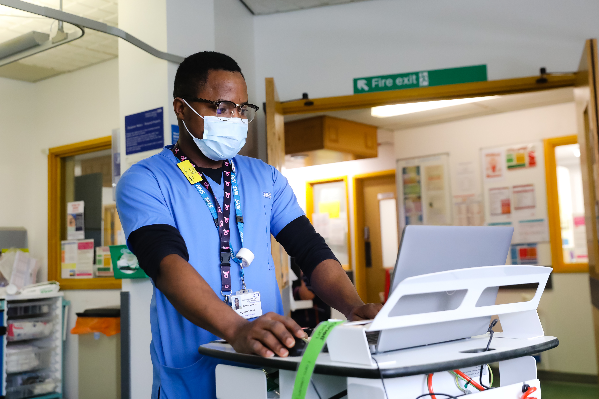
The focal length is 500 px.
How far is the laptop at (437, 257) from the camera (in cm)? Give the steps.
Endpoints: (370, 350), (512, 227)
Real span ~ 31.0 cm
Span in pixels = sqrt((512 - 370)**2 + (350 - 227)**2) = 188 px
Distance from the camera = focal length * real span / span in pixels = 500 * 31.0 / 188 = 82.4 cm
